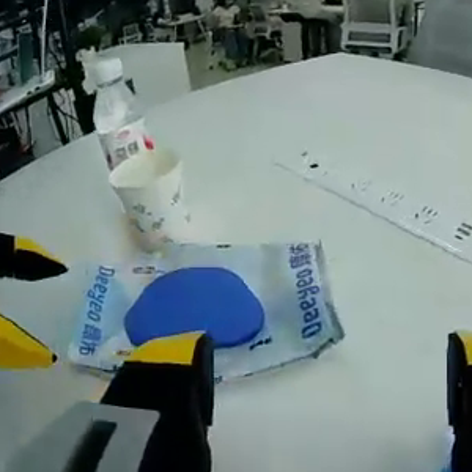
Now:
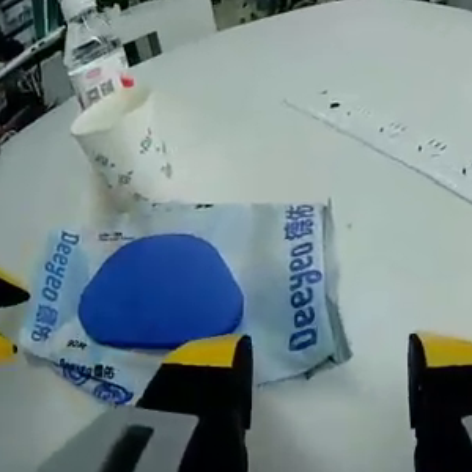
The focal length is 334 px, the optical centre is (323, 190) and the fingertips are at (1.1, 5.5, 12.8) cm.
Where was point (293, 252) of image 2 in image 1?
[298, 275]
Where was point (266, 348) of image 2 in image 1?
[284, 338]
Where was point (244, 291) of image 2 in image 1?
[264, 304]
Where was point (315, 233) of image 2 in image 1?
[312, 262]
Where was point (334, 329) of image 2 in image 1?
[333, 321]
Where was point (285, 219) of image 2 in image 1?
[289, 254]
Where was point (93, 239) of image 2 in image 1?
[128, 272]
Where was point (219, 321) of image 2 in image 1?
[246, 327]
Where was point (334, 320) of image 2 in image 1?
[332, 315]
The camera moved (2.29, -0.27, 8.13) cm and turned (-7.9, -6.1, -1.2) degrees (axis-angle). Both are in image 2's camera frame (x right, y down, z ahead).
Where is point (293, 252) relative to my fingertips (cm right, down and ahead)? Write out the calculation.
Same point in image 1: (298, 275)
Lens distortion: small
Corrected for the turn = (298, 275) rotated by (7.9, 6.1, 1.2) degrees = (333, 227)
Shift in x = 333 − 293 = 40 px
Pixels from centre = 333 − 323 = 10 px
Depth = (focal length × move right − pixels from centre × move ahead) ÷ shift = (334 × 2.29 − 10 × 8.13) ÷ 40 = (764.86 − 81.3) ÷ 40 = 683.56 ÷ 40 = 17.1 cm
Right of the camera = (x − centre x) × depth ÷ focal length = (293 − 323) × 17.1 ÷ 334 = -1.5 cm
Down from the camera = (y − centre y) × depth ÷ focal length = (252 − 190) × 17.1 ÷ 334 = 3.2 cm
Offset = (right, down, depth) − fingertips = (-1.5, 3.2, 17.1) − (1.1, 5.5, 12.8) = (-2.6, -2.3, 4.3) cm
Would the fingertips close on that exact spot? no
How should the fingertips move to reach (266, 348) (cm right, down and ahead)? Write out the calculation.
Same point in image 1: (284, 338)
Lens distortion: large, but it has little effect on this depth
Corrected for the turn = (284, 338) rotated by (7.9, 6.1, 1.2) degrees = (318, 285)
Shift in y = 285 − 348 = -63 px
Pixels from centre = 285 − 190 = 95 px
Depth = (focal length × move down − pixels from centre × move ahead) ÷ shift = (334 × (-0.27) − 95 × 8.13) ÷ (-63) = (-90.18 − 772.35) ÷ (-63) = -862.53 ÷ (-63) = 13.7 cm
Right of the camera ≈ -2.6 cm
Down from the camera ≈ 7.1 cm
Offset = (right, down, depth) − fingertips = (-2.6, 7.1, 13.7) − (1.1, 5.5, 12.8) = (-3.7, 1.6, 0.9) cm
Would the fingertips close on that exact spot? maybe
